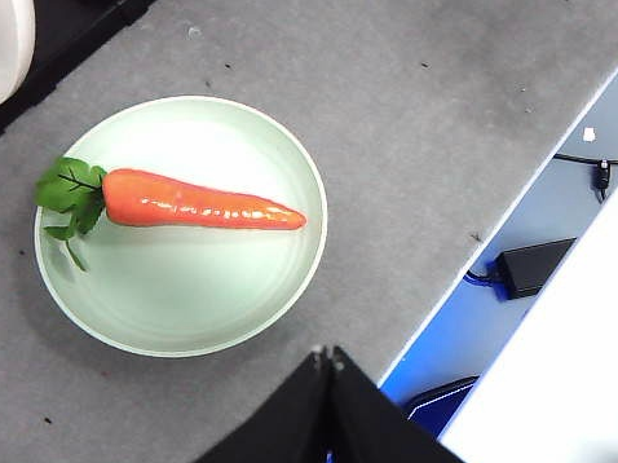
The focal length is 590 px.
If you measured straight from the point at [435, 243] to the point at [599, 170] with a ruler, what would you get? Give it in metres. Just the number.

1.054

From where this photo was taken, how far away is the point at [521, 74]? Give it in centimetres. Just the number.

49.9

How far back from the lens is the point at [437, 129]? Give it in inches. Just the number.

18.7

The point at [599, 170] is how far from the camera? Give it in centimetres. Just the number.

131.4

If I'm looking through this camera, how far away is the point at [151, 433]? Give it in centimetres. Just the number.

37.8

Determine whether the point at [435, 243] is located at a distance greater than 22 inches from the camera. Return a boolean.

False

